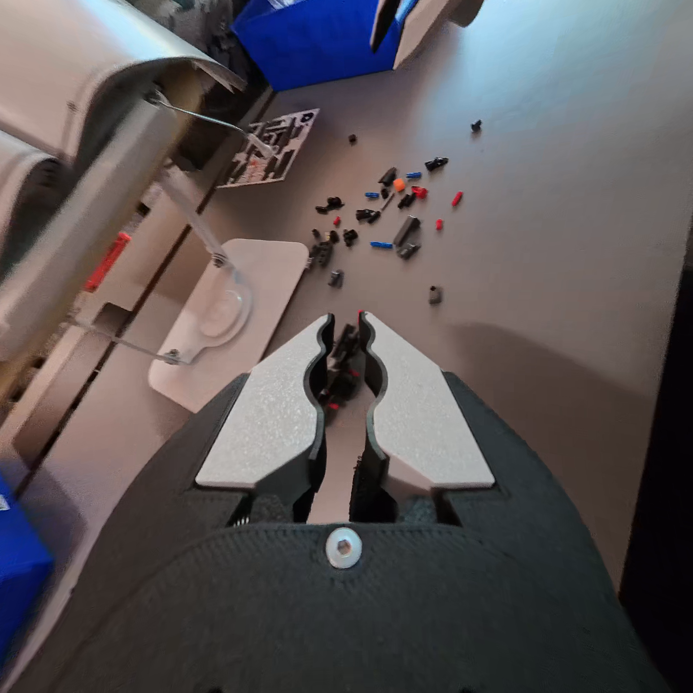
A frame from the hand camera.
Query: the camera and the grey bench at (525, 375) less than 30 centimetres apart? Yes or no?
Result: Yes.
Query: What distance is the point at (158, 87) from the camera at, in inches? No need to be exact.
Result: 9 inches.
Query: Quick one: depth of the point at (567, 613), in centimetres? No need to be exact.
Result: 4 centimetres.
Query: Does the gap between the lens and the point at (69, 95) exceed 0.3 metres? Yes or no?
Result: No.
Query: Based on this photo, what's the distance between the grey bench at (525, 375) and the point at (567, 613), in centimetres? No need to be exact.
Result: 19 centimetres.
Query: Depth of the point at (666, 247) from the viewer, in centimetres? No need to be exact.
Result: 20 centimetres.
